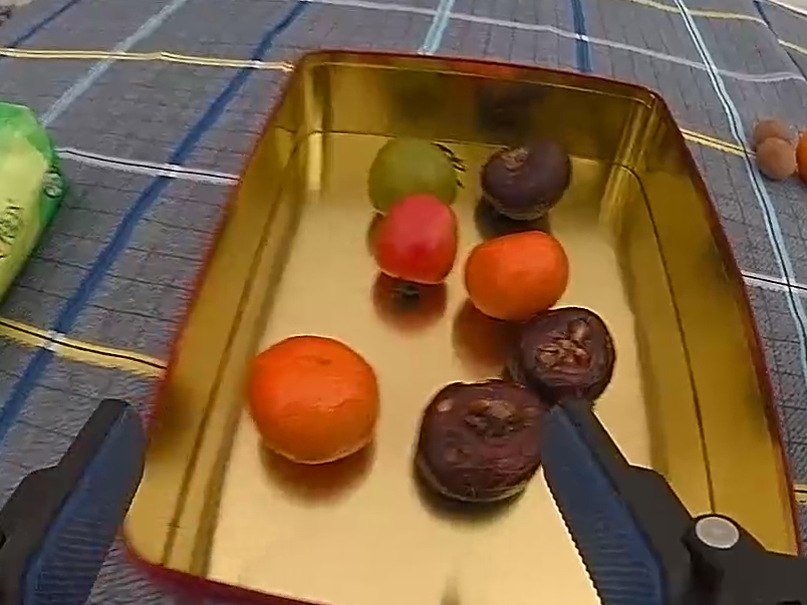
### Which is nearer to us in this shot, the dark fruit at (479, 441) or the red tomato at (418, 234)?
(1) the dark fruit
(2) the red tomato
1

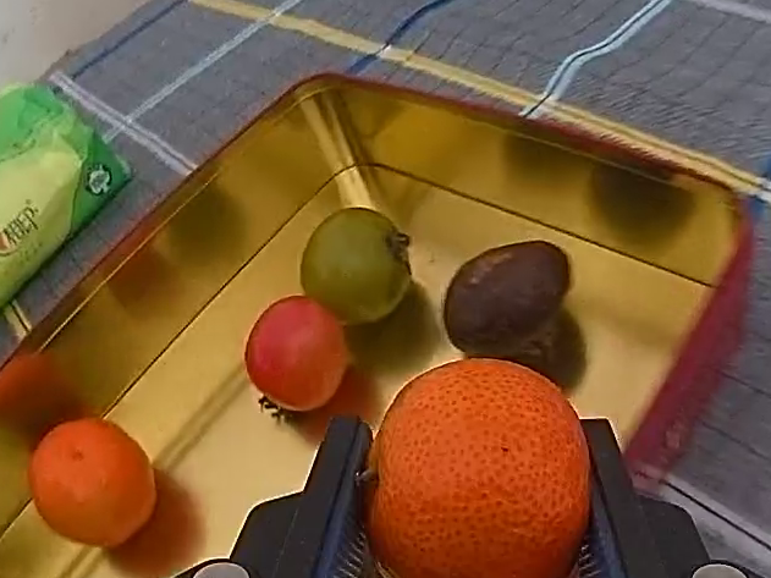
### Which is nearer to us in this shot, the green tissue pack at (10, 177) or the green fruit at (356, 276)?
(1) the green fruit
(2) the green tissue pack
1

